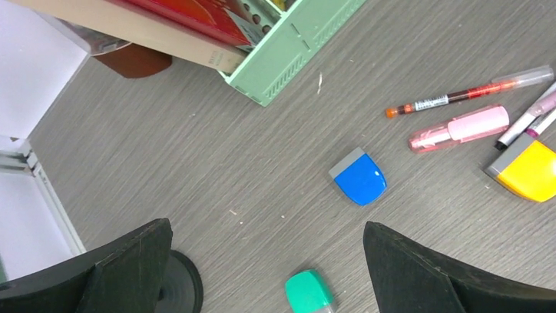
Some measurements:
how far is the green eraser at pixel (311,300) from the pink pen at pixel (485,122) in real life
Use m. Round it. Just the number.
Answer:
0.24
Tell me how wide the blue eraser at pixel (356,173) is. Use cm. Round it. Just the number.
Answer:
5
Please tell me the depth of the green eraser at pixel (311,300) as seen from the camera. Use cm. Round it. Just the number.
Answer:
35
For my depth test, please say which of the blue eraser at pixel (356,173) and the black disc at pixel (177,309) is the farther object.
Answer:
black disc
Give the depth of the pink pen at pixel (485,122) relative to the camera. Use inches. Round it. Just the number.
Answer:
12
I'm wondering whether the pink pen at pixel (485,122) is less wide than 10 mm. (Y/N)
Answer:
N
